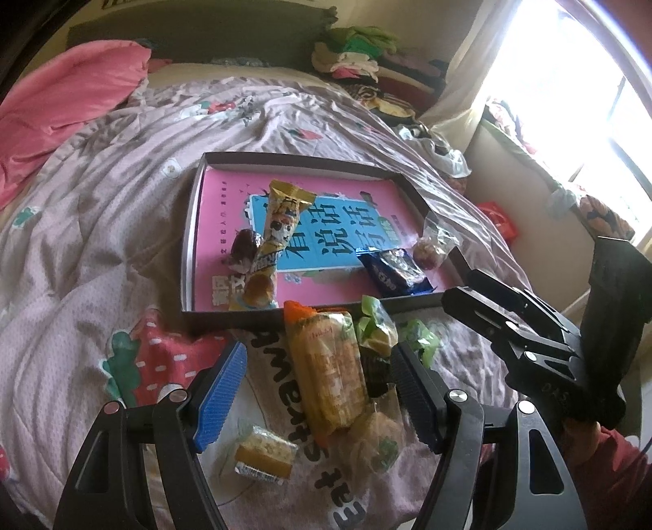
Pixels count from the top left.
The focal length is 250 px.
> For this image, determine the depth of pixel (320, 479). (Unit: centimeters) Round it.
Roughly 13 cm from the viewpoint.
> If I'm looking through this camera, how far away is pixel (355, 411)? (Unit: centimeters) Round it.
16 cm, roughly.
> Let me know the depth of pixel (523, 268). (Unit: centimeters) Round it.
Roughly 117 cm from the viewpoint.
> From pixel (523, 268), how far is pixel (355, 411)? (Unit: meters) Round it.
They're about 1.59 m apart.
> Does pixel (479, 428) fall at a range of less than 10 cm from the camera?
yes
